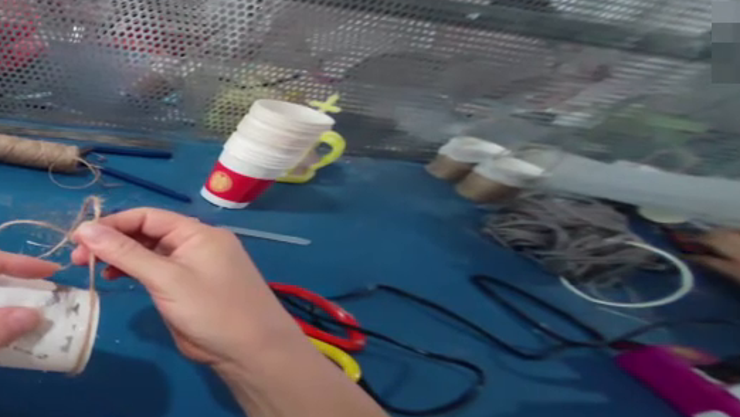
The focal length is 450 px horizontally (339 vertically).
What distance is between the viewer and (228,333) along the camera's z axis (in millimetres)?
208

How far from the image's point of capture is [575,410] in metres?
0.500

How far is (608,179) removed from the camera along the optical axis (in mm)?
1016

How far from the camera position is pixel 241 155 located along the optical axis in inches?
20.17

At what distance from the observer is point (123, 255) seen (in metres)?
0.207

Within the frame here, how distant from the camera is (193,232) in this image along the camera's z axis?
0.761 feet

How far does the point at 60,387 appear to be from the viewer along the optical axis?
24.3 cm

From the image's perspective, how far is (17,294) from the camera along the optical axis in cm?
16.0

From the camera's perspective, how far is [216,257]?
224mm
